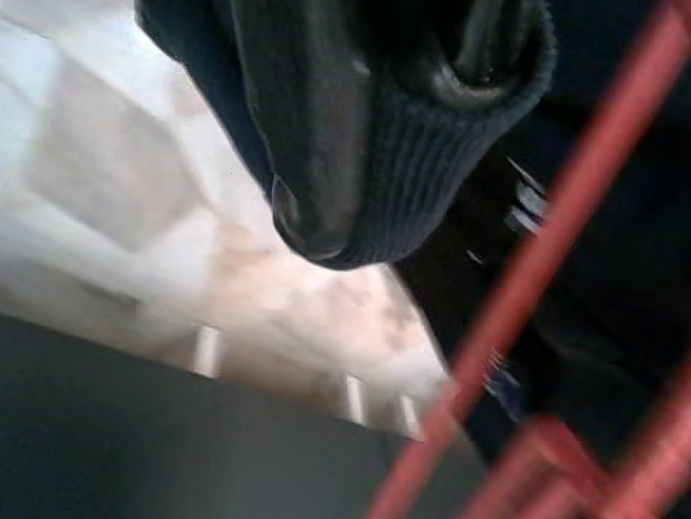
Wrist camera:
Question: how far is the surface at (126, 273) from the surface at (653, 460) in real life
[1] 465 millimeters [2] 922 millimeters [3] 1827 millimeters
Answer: 2

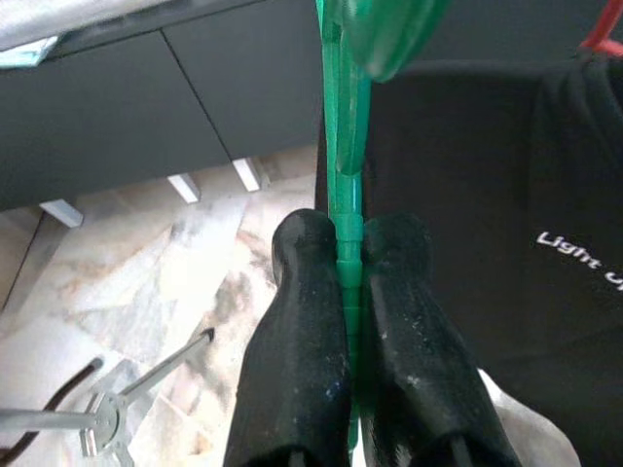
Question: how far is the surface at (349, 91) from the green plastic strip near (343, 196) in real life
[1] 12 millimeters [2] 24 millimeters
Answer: 2

